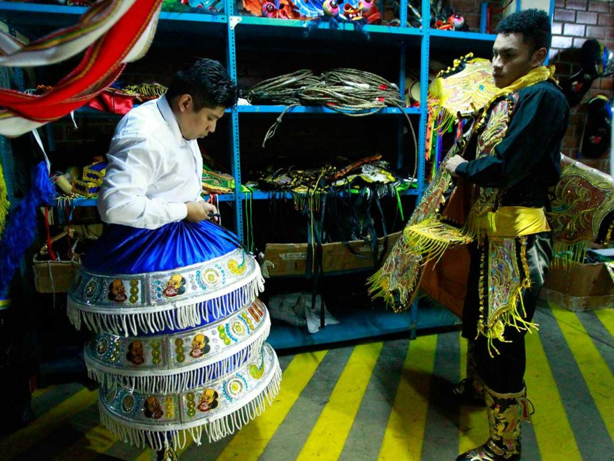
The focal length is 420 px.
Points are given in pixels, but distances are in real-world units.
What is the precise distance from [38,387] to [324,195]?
76.7 inches

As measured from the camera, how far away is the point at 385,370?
8.20 ft

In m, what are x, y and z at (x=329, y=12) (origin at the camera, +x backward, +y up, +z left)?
(-2.28, 1.18, -0.12)

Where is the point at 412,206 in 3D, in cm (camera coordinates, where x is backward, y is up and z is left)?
(-314, 18, -79)

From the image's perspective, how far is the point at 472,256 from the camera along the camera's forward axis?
6.03ft

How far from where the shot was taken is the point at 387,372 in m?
2.48

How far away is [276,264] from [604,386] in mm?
1947

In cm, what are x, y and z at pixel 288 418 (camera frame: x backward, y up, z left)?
(-208, -93, 9)

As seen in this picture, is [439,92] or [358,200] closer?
[439,92]

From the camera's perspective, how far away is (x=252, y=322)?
1530 mm

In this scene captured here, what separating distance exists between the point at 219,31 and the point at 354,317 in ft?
6.72

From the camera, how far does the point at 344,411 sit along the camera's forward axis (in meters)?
2.13

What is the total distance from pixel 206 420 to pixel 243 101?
1.65 meters

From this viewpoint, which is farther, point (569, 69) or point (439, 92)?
point (569, 69)

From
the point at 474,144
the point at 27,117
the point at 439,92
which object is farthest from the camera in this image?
the point at 439,92

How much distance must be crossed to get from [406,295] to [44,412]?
1.91m

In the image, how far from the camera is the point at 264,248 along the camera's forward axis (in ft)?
8.73

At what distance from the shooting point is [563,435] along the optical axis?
6.35 ft

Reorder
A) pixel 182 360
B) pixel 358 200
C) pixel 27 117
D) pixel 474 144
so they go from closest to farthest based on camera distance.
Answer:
pixel 27 117, pixel 182 360, pixel 474 144, pixel 358 200

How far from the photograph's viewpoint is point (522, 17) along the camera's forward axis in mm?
1515

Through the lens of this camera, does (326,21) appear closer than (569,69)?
Yes

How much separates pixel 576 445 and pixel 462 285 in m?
0.84

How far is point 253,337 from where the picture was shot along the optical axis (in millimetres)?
1495
